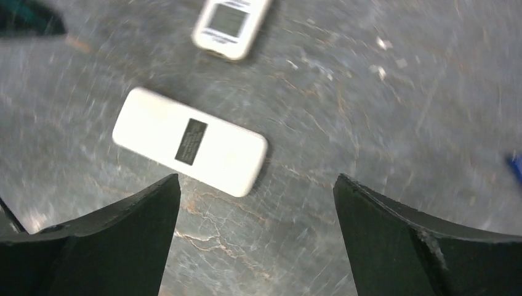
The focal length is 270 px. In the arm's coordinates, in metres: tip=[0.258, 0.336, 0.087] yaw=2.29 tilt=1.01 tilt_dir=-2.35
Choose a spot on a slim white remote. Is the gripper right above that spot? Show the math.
Slim white remote: pixel (207, 148)
Spot straight below the gripper: (267, 179)
Gap right in the image ≈ -0.048 m
Gap up in the image ≈ 0.024 m
Image right, in the arm's axes = (cos(yaw), sin(yaw)) = (cos(2.29), sin(2.29)) = (-0.659, 0.752)
Image up, in the arm's axes = (-sin(yaw), cos(yaw)) = (-0.752, -0.659)
Move = gap right * image right + gap up * image up = -0.048 * (-0.659, 0.752) + 0.024 * (-0.752, -0.659) = (0.014, -0.052) m
New position = tip + move = (0.258, 0.336) + (0.014, -0.052) = (0.272, 0.284) m
Distance to move = sqrt(0.014^2 + (-0.052)^2) = 0.054 m
Lined up (within 0.02 m)? 0.054 >= 0.02, so no
